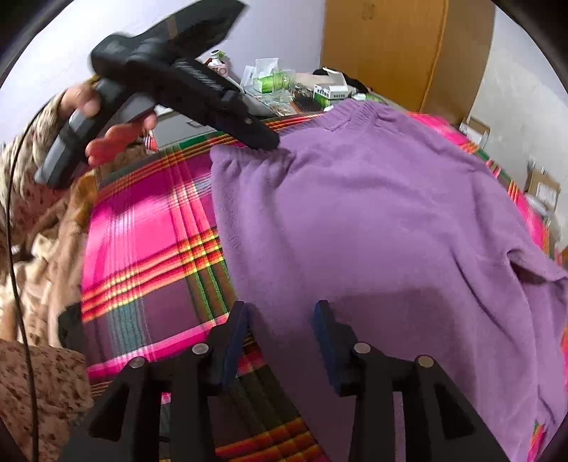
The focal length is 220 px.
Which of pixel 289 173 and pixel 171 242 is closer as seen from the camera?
pixel 171 242

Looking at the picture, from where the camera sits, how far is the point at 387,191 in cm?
18.4

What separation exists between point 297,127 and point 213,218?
16.3cm

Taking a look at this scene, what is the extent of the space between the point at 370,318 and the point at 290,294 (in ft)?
0.17

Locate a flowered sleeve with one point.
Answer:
(39, 384)

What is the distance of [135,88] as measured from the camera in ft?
0.34

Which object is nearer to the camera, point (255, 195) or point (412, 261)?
point (412, 261)

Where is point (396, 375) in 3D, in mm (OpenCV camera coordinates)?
(44, 48, 65)

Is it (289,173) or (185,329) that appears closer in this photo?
(185,329)

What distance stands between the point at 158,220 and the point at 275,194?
10.9cm

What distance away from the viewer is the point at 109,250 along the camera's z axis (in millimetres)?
158

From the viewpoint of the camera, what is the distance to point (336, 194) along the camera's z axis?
0.18m

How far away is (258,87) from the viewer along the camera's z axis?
651 mm

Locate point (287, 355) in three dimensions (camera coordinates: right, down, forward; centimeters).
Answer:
(0.3, 6.0, 11.4)

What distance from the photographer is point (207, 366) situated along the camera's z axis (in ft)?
0.23

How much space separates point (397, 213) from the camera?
171 mm

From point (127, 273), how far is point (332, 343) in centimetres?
16.1

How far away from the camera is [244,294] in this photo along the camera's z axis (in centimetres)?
13.4
